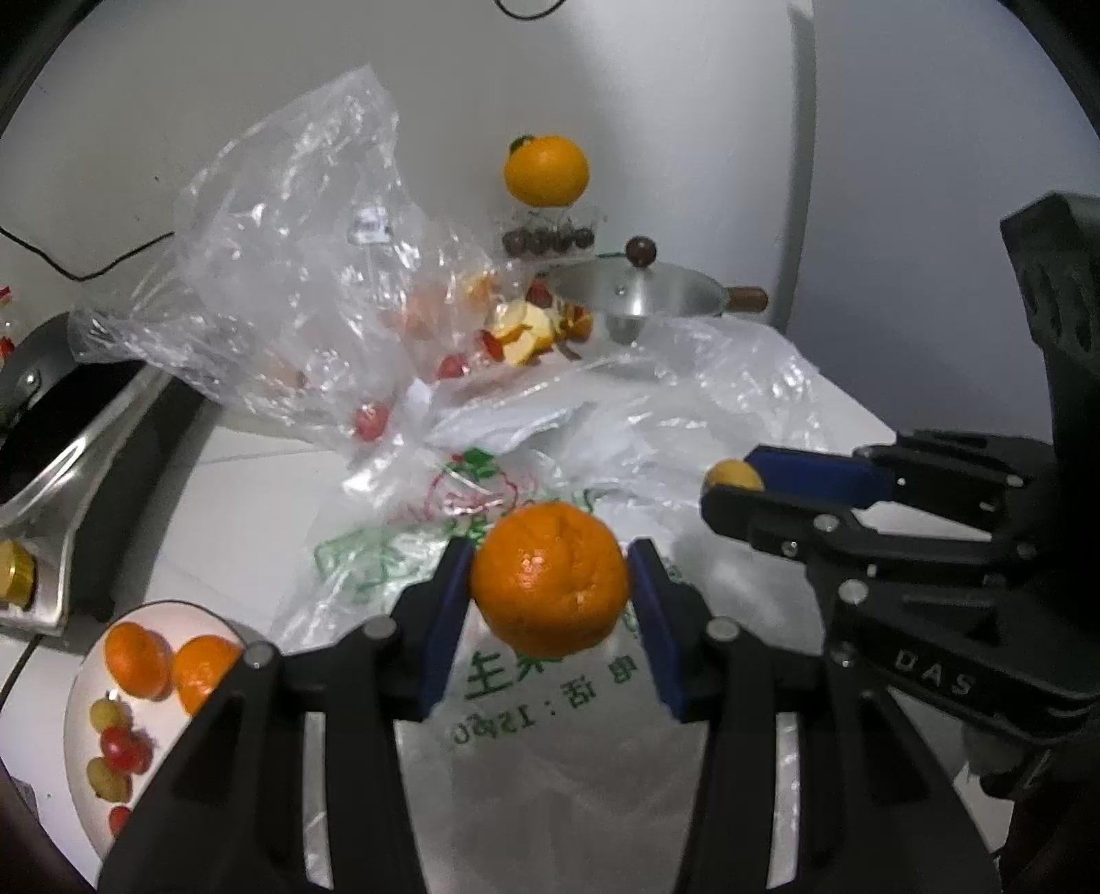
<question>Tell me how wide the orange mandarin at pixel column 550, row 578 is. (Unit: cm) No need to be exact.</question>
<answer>4 cm</answer>
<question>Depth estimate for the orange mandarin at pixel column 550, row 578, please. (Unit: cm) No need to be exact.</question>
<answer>10 cm</answer>
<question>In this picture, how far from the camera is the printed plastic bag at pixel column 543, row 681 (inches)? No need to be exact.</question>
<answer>6 in</answer>
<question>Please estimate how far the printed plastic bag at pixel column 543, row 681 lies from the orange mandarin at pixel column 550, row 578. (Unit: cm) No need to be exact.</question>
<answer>10 cm</answer>
